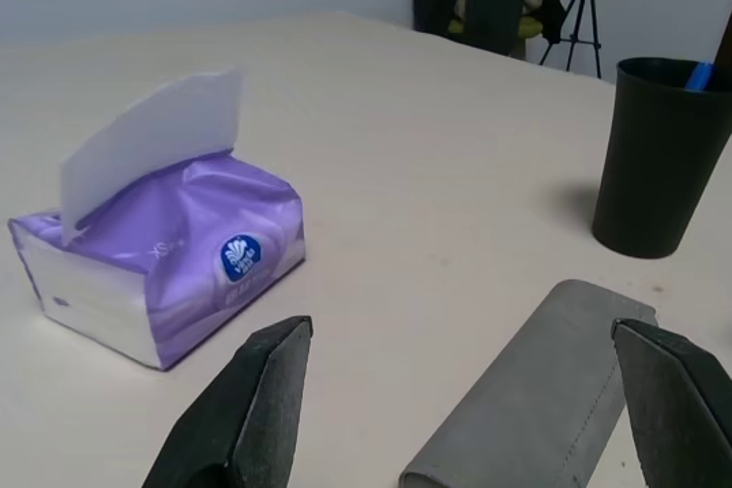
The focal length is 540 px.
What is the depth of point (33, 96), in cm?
58.2
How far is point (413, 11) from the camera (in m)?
1.74
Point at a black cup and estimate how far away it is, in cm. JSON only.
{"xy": [672, 130], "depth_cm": 30.2}
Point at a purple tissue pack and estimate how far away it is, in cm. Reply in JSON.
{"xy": [169, 235], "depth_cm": 25.1}
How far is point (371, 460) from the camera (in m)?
0.22
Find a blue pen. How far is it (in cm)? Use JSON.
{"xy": [699, 78], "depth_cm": 33.8}
